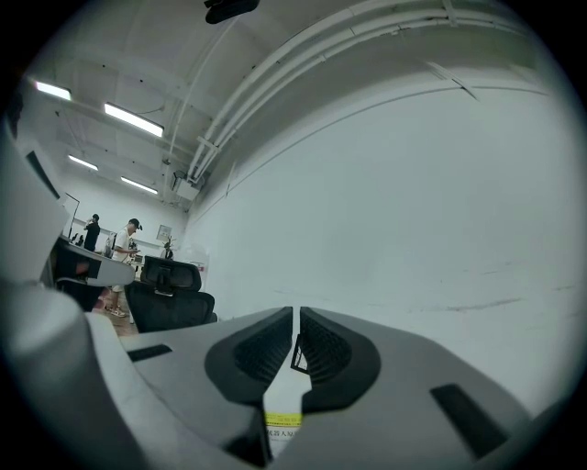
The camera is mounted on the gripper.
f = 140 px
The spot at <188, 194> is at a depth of 3.33 meters.
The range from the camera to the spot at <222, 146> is 1.73 meters.
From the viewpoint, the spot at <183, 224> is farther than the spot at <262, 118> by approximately 2.85 meters.
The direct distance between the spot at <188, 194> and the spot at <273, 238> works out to 4.06 meters.
